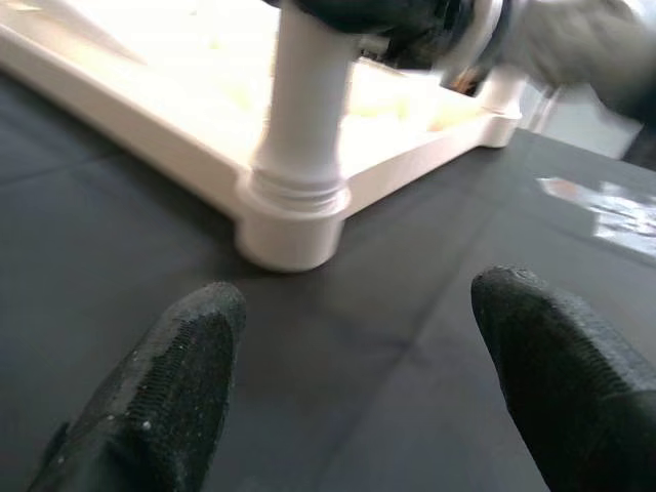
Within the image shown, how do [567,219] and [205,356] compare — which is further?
[567,219]

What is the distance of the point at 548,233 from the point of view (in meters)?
0.34

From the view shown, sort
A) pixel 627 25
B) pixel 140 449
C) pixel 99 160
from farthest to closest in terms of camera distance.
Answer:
pixel 99 160 > pixel 627 25 > pixel 140 449

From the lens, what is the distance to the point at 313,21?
0.15 meters

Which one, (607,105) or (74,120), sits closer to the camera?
(607,105)

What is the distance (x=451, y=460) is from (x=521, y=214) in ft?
0.84

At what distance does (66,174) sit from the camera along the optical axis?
26.2 centimetres

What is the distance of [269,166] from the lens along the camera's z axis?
19.3cm

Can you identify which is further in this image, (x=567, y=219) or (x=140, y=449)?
(x=567, y=219)

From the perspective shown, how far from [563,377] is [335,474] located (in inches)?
3.91

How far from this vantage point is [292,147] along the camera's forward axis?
0.18m

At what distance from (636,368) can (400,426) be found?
0.12 m

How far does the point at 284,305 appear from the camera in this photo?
0.673 ft

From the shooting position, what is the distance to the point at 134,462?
0.06m

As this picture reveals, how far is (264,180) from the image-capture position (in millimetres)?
196

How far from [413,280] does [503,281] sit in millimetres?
153

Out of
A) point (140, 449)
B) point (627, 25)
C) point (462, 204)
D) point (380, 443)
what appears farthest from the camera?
point (462, 204)

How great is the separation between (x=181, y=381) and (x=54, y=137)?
307 millimetres

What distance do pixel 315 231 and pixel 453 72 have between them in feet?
0.34

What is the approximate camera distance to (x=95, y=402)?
6.1 cm

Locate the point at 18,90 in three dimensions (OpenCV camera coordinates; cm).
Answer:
(-26.4, -13.3, 35.0)

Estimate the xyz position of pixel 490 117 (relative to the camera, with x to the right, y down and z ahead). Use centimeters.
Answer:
(17.4, -14.2, 45.3)

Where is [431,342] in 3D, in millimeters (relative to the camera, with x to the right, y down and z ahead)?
(49, 47, 203)
